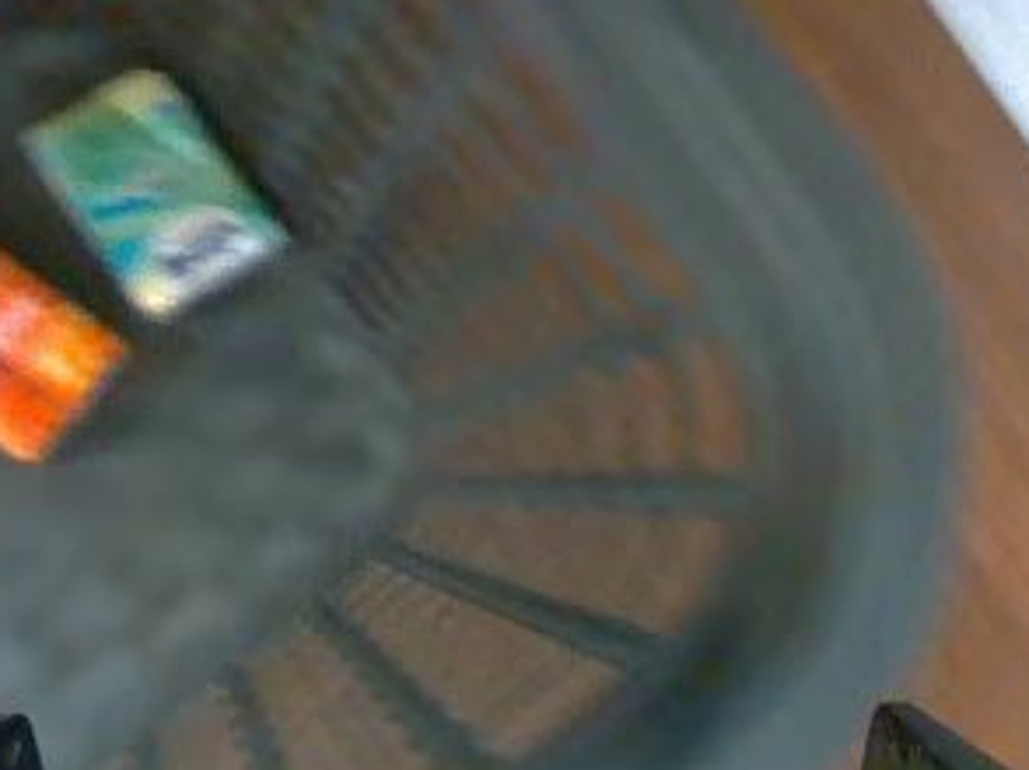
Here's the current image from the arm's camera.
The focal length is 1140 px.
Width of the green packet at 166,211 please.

about 5.4 cm

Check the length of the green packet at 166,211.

about 7.9 cm

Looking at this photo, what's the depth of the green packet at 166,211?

about 38.7 cm

